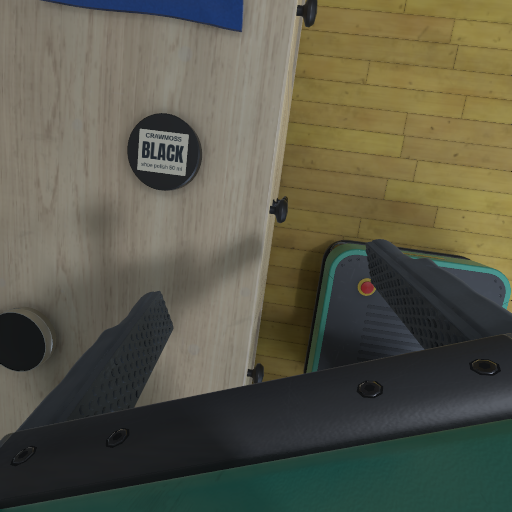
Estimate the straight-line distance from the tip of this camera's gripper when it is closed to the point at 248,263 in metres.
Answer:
0.182

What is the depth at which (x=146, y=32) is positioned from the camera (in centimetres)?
33.4

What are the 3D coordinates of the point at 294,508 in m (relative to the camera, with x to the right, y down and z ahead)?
(0.005, 0.034, 0.046)

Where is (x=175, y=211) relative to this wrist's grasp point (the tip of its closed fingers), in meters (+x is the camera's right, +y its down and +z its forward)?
(-0.090, -0.064, 0.179)

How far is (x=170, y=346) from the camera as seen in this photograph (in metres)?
0.392

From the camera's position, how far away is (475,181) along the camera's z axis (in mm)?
1073

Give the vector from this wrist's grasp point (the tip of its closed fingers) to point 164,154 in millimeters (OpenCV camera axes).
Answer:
(-96, -118, 157)

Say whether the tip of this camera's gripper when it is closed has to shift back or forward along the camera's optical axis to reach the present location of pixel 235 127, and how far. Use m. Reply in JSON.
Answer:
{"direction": "forward", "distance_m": 0.157}

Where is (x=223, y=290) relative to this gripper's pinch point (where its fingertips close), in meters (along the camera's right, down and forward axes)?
(-0.040, 0.021, 0.189)

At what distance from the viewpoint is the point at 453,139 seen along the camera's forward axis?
1.058 m

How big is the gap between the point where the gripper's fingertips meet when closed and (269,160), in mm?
196

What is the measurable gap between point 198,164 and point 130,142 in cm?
7.2

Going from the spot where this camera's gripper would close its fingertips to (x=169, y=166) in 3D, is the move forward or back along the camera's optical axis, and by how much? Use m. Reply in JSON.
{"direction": "forward", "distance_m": 0.159}

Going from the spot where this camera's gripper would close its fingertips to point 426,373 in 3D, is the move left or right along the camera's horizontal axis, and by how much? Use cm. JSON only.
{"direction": "right", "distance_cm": 2.7}

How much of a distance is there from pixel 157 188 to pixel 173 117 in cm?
7.1

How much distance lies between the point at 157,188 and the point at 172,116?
2.82 inches

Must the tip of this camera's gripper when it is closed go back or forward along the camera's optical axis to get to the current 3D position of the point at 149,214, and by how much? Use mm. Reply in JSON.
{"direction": "forward", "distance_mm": 182}

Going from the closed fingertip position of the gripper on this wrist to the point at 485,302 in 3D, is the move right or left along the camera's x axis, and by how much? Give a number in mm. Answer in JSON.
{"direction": "right", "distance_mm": 61}

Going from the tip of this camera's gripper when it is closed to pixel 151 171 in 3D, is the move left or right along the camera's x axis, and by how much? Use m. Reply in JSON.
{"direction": "left", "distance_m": 0.111}

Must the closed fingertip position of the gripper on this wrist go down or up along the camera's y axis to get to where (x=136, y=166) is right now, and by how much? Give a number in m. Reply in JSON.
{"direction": "up", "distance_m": 0.107}
